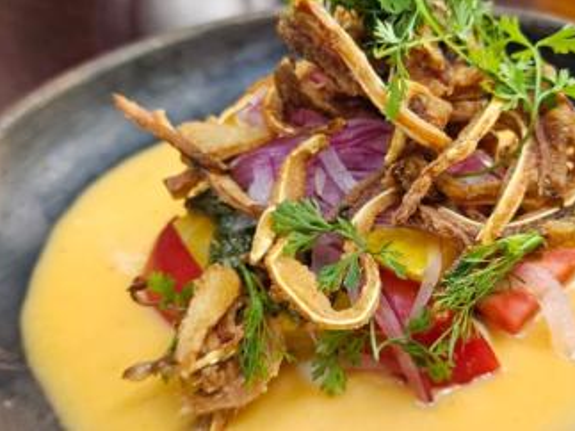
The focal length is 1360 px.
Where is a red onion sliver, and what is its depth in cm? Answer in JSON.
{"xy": [399, 353], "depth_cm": 33.2}
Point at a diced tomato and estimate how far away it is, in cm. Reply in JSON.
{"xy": [463, 353], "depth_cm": 33.2}
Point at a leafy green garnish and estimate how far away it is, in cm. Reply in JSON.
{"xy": [317, 227], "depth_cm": 32.8}
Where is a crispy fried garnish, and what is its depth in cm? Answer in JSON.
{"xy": [348, 56], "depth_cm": 33.5}
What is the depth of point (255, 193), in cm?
35.5
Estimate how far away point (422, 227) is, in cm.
33.6
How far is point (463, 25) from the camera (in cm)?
34.6
